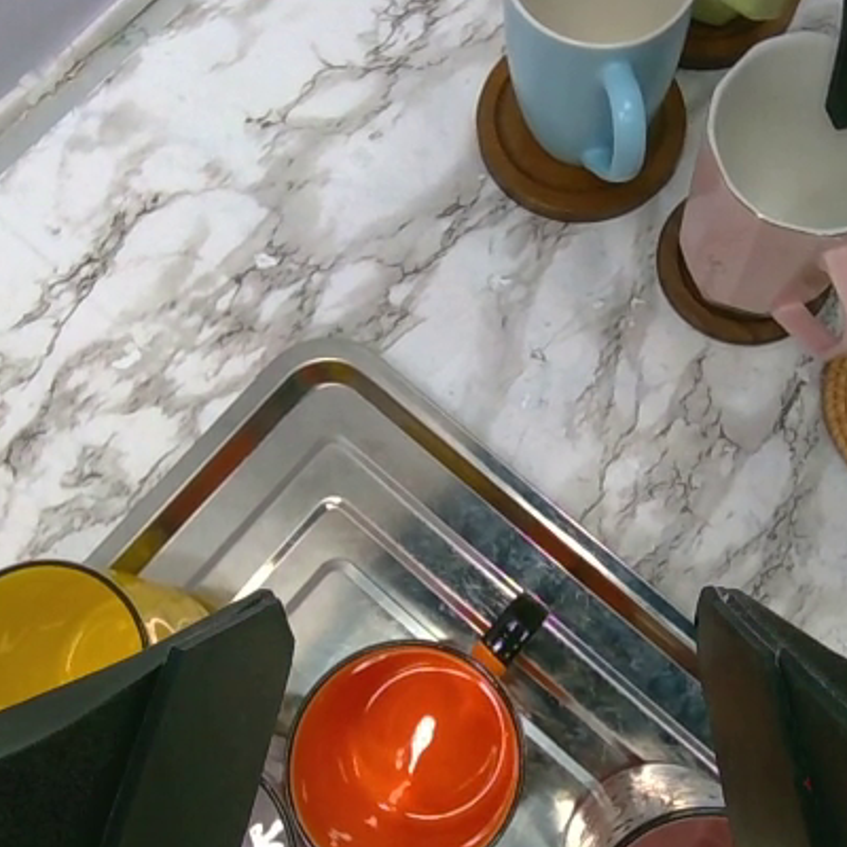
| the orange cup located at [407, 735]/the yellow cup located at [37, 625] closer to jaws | the orange cup |
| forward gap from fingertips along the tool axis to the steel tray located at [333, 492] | 18.5 cm |
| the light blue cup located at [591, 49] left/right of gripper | right |
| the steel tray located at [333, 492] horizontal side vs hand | left |
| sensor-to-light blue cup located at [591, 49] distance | 32.5 cm |
